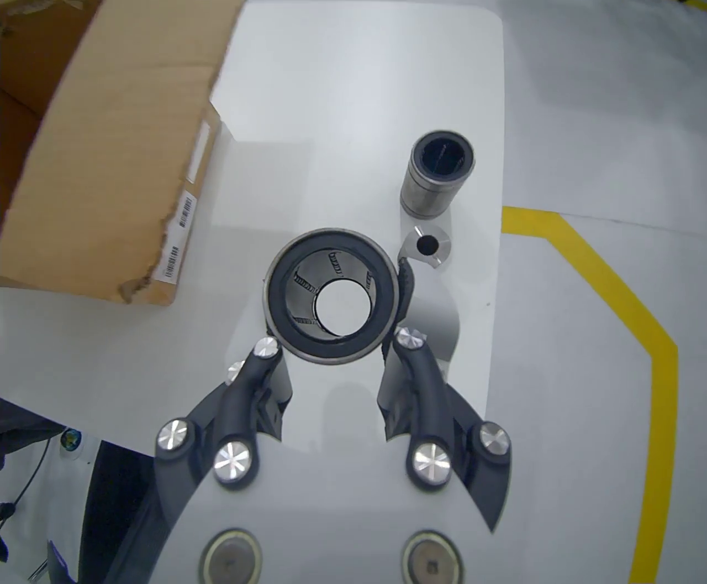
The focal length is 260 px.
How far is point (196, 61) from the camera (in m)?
0.127
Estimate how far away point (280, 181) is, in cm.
29.4
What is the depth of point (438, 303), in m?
0.091
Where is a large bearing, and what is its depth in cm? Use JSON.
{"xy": [308, 276], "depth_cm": 11.5}
